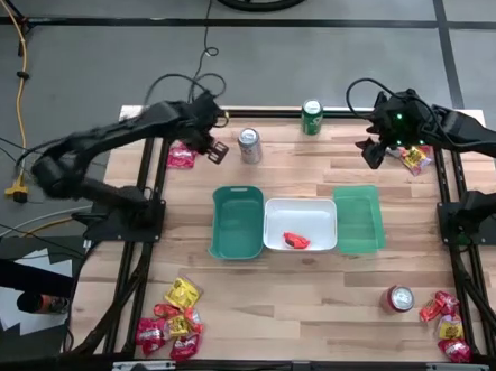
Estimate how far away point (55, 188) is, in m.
0.664
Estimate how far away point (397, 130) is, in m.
0.805
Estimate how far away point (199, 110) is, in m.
0.850
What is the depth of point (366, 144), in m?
0.840
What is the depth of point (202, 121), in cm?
86.4
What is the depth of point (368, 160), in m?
0.829
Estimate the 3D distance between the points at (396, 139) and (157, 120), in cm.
53.1
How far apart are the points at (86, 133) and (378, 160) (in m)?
0.616
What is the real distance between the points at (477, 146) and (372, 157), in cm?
21.7
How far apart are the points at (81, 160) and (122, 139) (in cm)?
8.6
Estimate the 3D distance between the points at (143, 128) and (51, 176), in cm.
18.8
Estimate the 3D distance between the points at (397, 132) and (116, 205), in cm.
69.0
